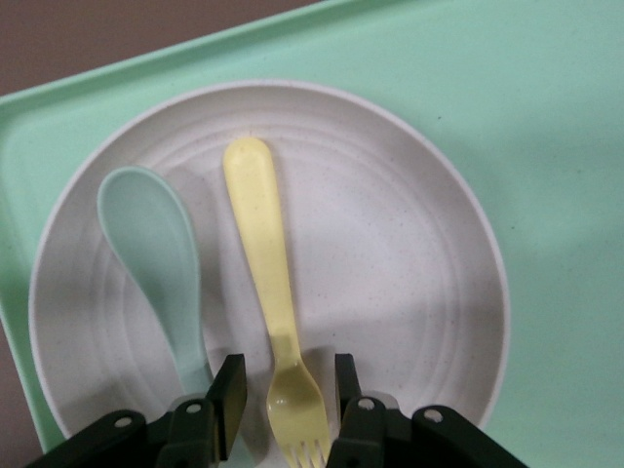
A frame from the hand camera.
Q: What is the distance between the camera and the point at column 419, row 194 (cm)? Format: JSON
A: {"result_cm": 16.5}
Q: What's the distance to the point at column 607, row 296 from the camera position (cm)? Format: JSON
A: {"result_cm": 17.2}
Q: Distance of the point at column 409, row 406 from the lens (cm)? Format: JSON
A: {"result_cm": 17.4}
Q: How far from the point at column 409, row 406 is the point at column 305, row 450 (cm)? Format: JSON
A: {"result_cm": 5.1}
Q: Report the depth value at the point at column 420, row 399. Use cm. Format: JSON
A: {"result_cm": 17.4}
